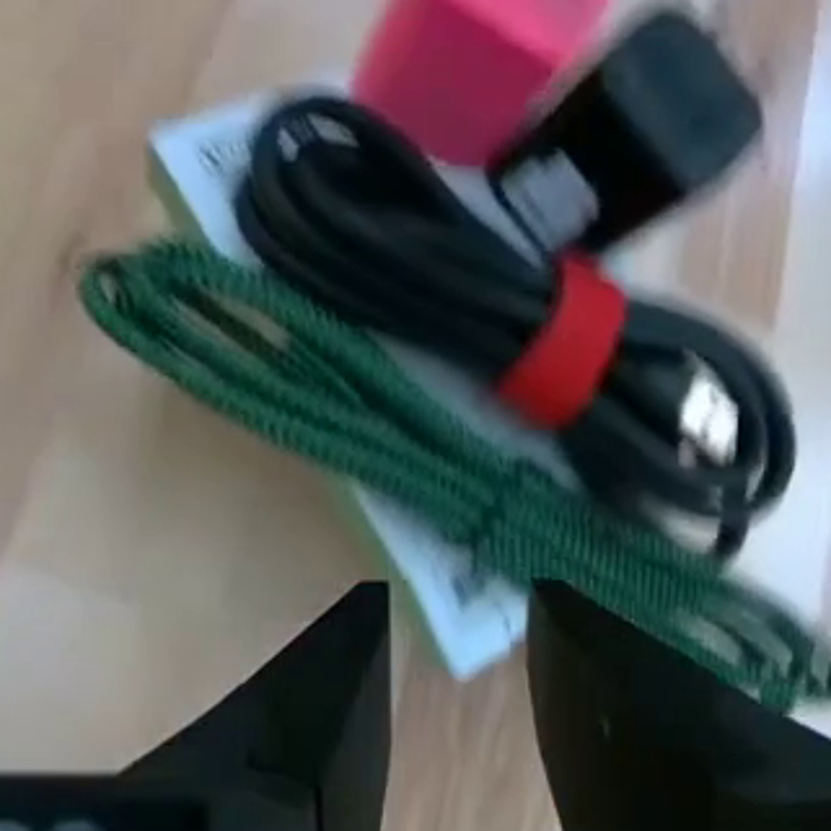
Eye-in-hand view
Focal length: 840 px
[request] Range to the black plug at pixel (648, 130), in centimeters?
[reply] 14.3 centimeters
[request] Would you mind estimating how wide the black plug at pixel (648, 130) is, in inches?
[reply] 1.1 inches
